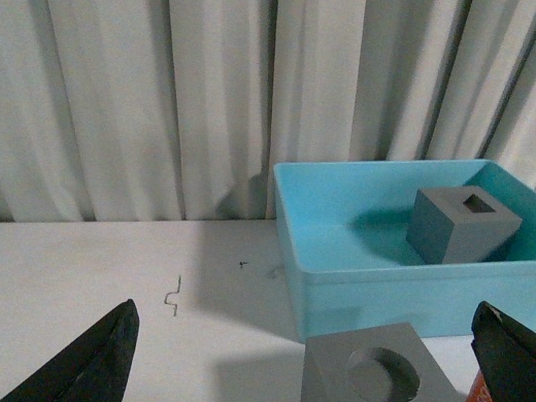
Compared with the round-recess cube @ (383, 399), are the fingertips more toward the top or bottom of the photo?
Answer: top
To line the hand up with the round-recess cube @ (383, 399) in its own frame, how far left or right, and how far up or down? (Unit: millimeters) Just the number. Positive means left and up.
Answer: [-80, -187]
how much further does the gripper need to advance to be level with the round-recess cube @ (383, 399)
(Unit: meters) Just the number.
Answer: 0.111
